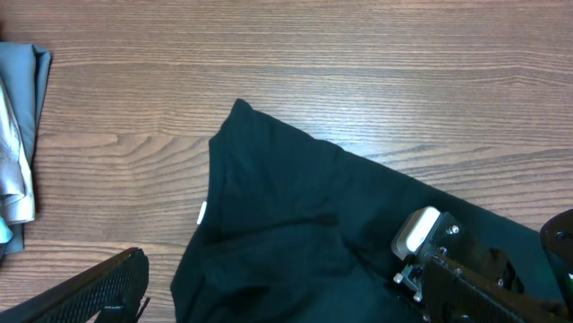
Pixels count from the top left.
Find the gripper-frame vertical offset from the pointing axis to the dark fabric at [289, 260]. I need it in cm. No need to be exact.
16 centimeters down.

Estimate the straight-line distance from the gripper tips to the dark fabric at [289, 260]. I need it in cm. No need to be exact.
About 23 centimeters.

